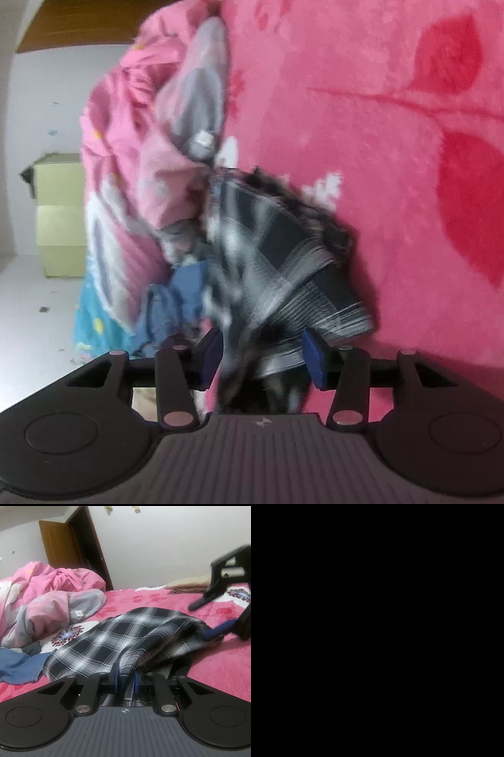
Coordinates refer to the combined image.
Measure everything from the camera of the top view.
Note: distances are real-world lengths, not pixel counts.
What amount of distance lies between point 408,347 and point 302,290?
0.211ft

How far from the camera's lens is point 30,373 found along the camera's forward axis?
133.2 cm

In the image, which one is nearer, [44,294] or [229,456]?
[229,456]

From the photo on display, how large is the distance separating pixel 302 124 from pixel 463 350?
0.697 ft

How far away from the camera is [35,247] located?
2256 mm

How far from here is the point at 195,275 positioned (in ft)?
2.109

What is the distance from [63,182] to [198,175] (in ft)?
6.034

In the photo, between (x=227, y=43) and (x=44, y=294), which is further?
(x=44, y=294)

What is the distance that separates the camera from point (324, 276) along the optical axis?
0.481ft

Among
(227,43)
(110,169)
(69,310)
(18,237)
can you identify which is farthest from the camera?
(18,237)

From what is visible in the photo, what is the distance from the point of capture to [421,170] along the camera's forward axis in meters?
0.112

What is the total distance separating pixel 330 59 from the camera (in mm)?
188

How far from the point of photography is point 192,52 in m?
0.577

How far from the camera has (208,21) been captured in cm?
62.0

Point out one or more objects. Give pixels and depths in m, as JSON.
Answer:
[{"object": "plaid garment", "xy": [278, 272], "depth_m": 0.168}]

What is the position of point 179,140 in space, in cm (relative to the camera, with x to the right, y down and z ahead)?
(-14.9, -22.7, 54.7)

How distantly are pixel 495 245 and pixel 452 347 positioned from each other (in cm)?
4.3

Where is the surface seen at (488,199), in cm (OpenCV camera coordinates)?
(8.5, -2.0, 7.9)
